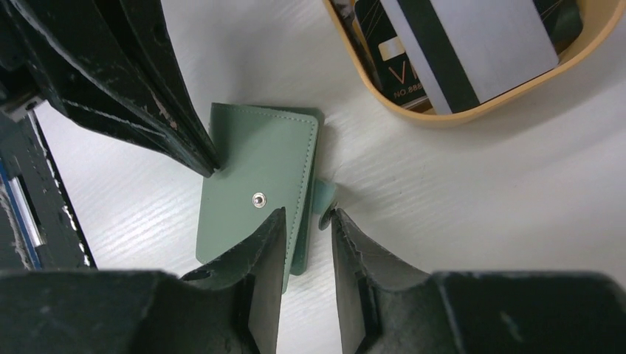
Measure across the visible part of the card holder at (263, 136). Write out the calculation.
Actual size ≈ 8.2 cm
Edge pixels: (202, 188), (333, 203)
Size in the image = √((333 − 202)² + (203 − 188)²) = 132 px
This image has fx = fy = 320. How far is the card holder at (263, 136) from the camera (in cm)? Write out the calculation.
Depth = focal length × actual size ÷ size in the image = 320 × 8.2 ÷ 132 = 19.9 cm
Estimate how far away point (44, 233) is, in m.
0.285
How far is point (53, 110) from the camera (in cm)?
27.7
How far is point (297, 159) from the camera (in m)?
0.179
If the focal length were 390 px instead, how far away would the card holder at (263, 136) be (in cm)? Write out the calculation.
Depth = focal length × actual size ÷ size in the image = 390 × 8.2 ÷ 132 = 24.2 cm
